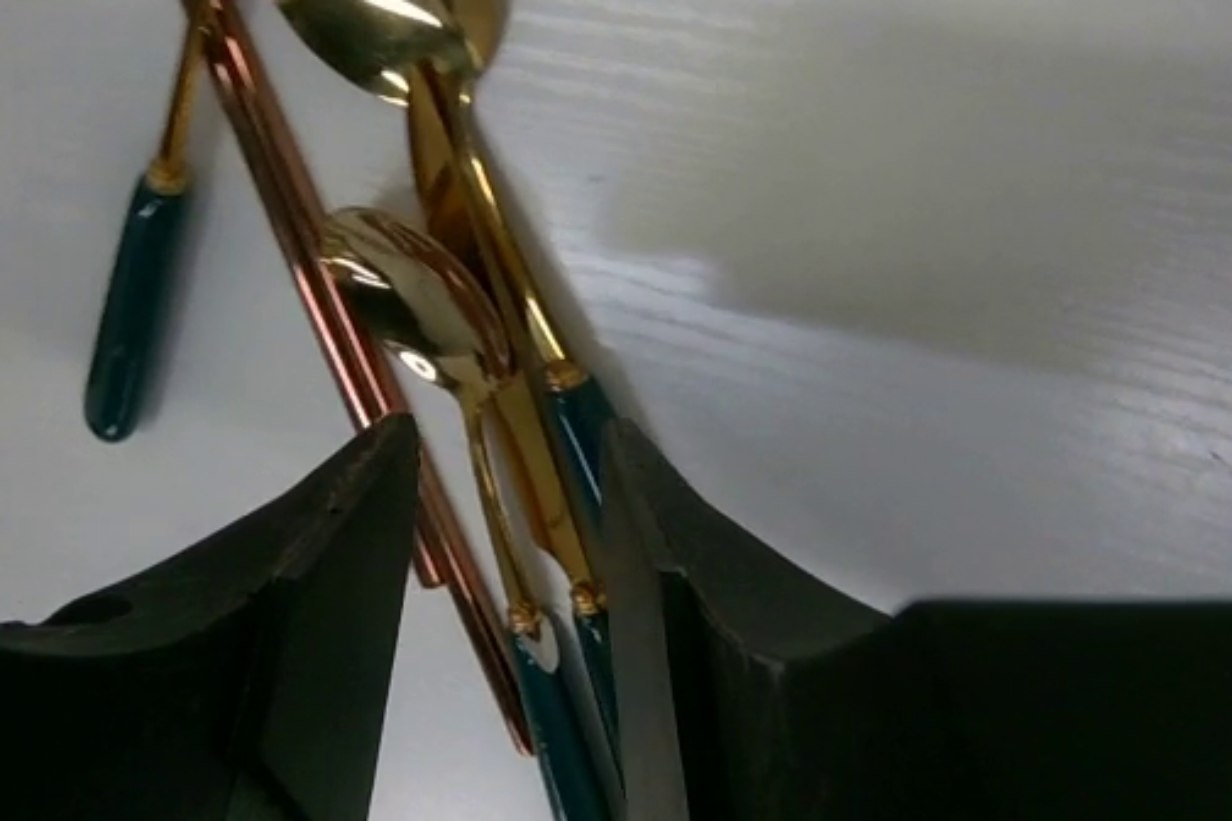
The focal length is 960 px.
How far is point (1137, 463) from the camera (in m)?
0.148
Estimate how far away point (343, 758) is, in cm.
10.1
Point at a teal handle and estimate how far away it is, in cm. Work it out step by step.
Position in the image: (155, 223)
Opposite edges: (103, 305), (163, 319)
Size in pixels = √((163 - 103)² + (319 - 305)²) = 62 px
True size ≈ 1.4 cm
Distance from the camera = focal length × true size / size in pixels = 960 × 1.4 / 62 = 21.7 cm
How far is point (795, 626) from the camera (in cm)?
7.1
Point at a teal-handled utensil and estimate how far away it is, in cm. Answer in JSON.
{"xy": [414, 296], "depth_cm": 16.9}
